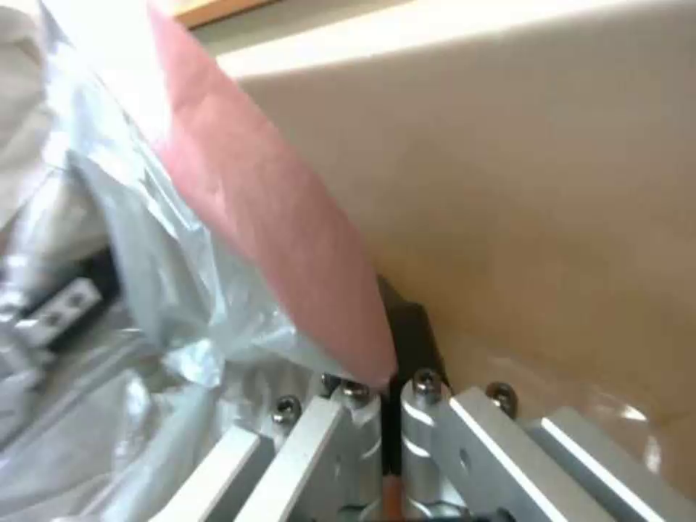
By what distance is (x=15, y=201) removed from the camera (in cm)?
35.2
